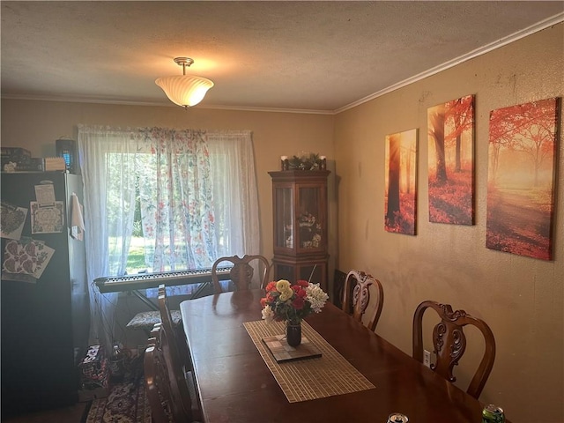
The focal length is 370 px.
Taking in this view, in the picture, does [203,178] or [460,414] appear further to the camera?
[203,178]

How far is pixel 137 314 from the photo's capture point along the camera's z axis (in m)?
3.56

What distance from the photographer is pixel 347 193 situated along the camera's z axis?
393cm

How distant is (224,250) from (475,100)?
259 centimetres

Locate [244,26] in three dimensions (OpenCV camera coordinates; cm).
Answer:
(-19, -93, 188)

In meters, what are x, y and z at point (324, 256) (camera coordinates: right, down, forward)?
(0.44, 0.46, 3.84)

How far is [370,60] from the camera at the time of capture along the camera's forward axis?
2.42 meters

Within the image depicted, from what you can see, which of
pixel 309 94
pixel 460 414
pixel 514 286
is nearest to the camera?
pixel 460 414

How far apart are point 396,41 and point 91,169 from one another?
2776 millimetres

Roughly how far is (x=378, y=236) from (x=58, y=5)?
2811 mm

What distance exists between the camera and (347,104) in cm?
378

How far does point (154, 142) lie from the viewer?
3.55 m

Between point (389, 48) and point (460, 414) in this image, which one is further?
point (389, 48)

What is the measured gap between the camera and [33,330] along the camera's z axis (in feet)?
8.86

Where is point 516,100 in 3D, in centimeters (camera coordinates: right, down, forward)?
(130, -61, 205)

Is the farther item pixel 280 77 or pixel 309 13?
pixel 280 77

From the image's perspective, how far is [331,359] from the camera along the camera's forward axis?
1716 millimetres

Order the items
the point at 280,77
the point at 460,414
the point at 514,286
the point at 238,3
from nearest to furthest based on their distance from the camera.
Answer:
the point at 460,414
the point at 238,3
the point at 514,286
the point at 280,77

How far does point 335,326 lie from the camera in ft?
7.00

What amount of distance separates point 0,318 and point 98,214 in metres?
1.12

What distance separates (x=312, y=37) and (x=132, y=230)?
2.46 metres

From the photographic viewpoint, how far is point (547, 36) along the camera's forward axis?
189 centimetres

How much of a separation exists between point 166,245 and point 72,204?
1016mm
